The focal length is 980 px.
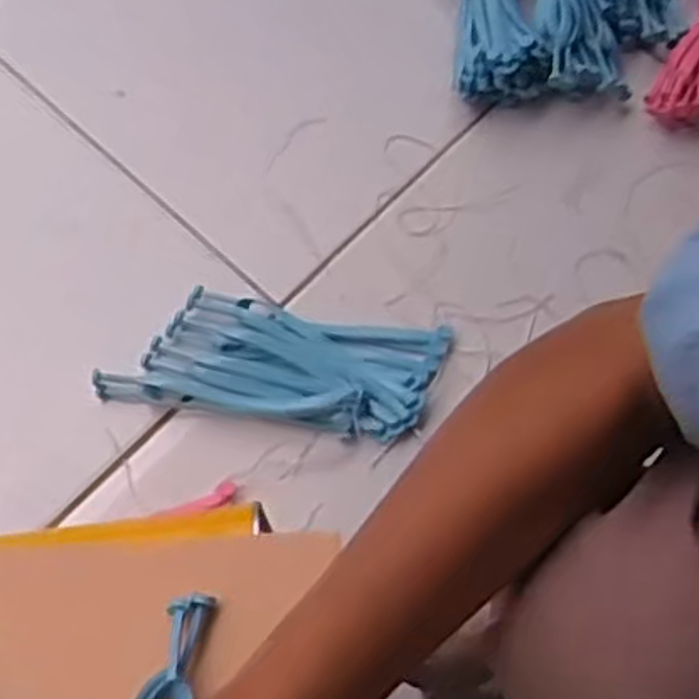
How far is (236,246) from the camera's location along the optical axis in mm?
772

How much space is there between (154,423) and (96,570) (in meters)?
0.267

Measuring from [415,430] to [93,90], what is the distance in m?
0.396

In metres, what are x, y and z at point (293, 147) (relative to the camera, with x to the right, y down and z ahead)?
(-0.044, -0.162, 0.791)

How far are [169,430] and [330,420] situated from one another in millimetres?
118

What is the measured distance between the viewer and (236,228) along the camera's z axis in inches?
30.48

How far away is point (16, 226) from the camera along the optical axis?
78.1 cm

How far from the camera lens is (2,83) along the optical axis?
81.8 cm

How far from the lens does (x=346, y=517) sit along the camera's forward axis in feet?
2.298

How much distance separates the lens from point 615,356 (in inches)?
13.49

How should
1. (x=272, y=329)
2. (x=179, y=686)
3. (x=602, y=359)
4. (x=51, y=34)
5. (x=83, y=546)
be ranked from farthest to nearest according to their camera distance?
(x=51, y=34) > (x=272, y=329) > (x=83, y=546) > (x=179, y=686) > (x=602, y=359)

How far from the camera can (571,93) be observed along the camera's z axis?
795 millimetres

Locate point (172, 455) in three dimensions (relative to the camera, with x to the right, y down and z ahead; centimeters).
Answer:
(-12.8, 7.7, 72.0)

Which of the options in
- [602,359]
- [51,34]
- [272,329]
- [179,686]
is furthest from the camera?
[51,34]

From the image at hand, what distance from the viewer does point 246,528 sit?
18.96 inches

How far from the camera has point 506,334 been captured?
29.06 inches

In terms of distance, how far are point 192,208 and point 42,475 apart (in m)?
0.237

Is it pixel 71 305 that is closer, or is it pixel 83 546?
pixel 83 546

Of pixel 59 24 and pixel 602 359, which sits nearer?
pixel 602 359

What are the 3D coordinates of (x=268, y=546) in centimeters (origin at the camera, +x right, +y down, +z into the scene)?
(-3.7, 9.1, 45.6)

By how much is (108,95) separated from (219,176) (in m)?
0.123

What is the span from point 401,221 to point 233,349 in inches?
6.62

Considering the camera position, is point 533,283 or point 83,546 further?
point 533,283
